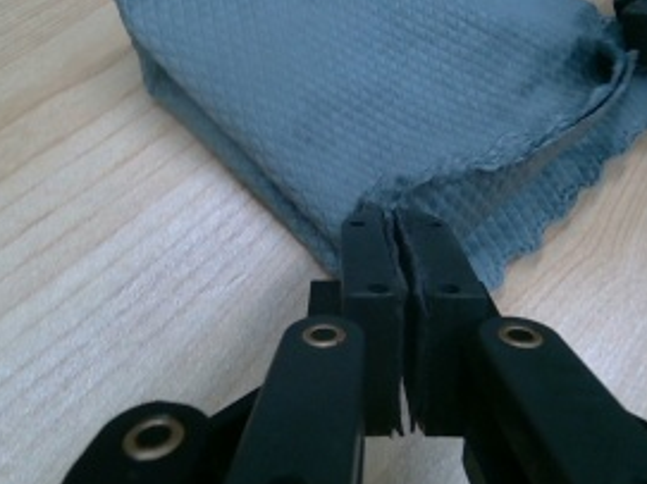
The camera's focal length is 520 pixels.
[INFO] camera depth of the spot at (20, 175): 12.5 cm
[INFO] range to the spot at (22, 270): 11.5 cm
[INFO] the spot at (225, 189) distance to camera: 12.7 cm
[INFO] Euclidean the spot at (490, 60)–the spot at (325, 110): 4.9 cm
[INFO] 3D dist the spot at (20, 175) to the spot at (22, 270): 2.5 cm
